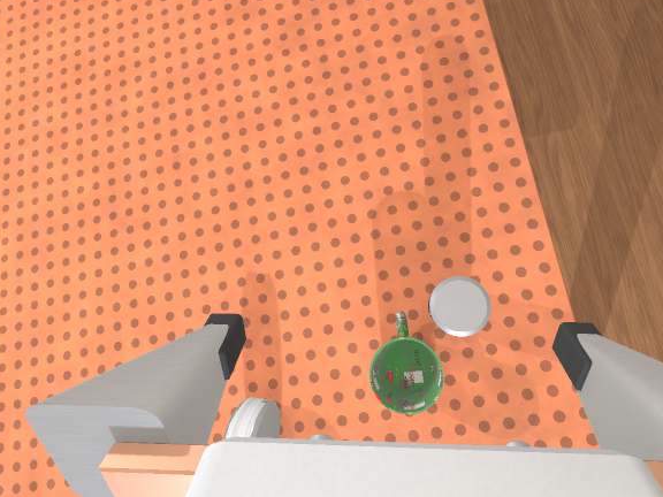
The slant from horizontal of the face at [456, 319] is 0°.
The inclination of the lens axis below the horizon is 73°.
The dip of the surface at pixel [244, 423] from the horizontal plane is 38°.
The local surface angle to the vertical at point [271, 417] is 0°.
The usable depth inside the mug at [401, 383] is 74 mm.
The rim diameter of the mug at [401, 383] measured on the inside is 71 mm.
